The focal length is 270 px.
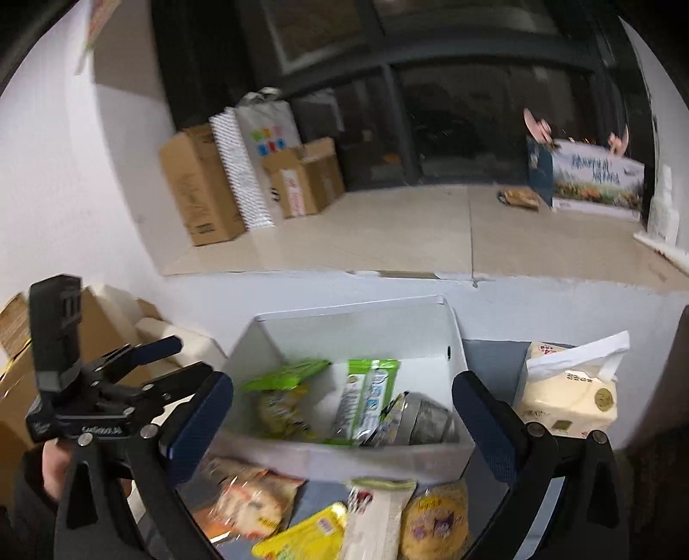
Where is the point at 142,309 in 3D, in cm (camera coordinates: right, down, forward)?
(-100.8, 5.9, 107.8)

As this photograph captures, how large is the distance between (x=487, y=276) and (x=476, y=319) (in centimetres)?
7.7

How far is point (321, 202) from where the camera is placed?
756 millimetres

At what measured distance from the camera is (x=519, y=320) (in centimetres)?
33.1

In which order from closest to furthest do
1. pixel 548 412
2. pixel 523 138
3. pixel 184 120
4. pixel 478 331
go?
pixel 548 412 < pixel 478 331 < pixel 523 138 < pixel 184 120

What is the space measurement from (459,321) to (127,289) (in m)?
1.45

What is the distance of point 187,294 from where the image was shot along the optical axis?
2.328ft

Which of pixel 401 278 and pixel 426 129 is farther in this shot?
pixel 426 129

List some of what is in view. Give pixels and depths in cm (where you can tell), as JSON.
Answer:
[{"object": "silver pack", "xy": [430, 422], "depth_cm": 25.9}, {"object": "white open box", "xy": [344, 327], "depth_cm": 37.7}, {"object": "round yellow snack", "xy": [435, 517]}, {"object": "printed carton", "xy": [594, 176]}, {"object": "white pack", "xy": [374, 517], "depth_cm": 18.4}, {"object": "orange bag", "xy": [249, 499], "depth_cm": 21.6}]

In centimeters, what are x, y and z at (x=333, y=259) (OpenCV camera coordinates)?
(-1.2, -6.6, 46.5)

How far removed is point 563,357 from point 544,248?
9.20 inches

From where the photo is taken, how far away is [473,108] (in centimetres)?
56.4

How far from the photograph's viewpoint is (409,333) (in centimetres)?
36.3

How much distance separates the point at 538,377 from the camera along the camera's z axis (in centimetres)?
20.9

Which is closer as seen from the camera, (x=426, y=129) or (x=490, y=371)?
(x=490, y=371)

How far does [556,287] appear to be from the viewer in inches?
10.77

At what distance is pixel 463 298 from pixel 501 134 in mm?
618

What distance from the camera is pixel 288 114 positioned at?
770mm
